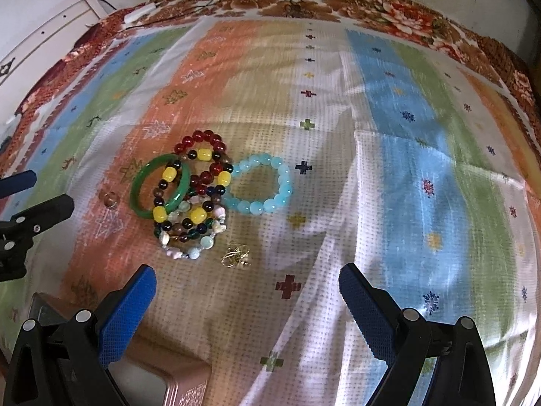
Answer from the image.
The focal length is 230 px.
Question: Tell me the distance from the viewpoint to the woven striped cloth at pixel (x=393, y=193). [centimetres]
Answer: about 18.9 centimetres

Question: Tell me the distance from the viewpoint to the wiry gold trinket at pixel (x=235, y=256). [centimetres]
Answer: about 18.4 centimetres

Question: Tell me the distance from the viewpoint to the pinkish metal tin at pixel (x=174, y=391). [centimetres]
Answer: about 8.3 centimetres

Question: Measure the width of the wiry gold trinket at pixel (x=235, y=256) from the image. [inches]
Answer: about 0.8 inches

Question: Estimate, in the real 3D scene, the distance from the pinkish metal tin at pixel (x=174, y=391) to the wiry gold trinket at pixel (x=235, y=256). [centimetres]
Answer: about 11.7 centimetres

